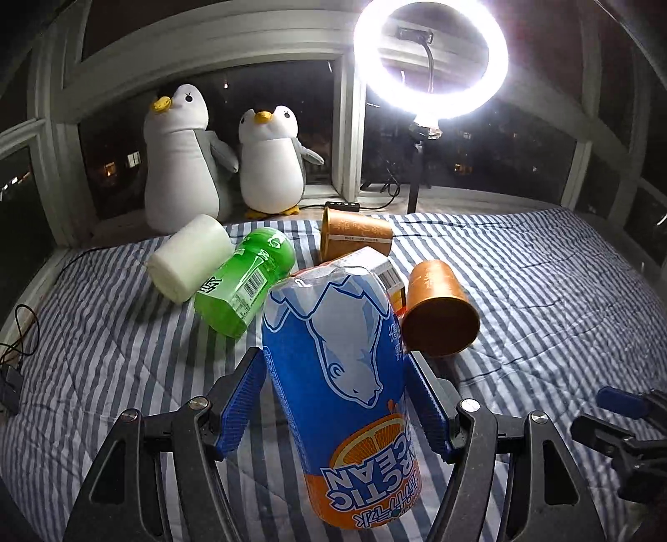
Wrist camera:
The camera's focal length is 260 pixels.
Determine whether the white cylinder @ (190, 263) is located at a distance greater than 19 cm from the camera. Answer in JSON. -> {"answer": true}
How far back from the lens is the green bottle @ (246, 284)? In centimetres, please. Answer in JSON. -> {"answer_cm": 22.8}
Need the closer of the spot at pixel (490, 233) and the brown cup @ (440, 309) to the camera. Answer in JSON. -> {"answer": "brown cup @ (440, 309)"}
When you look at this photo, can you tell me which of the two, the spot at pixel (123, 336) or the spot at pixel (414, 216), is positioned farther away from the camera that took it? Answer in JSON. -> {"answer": "spot at pixel (414, 216)"}
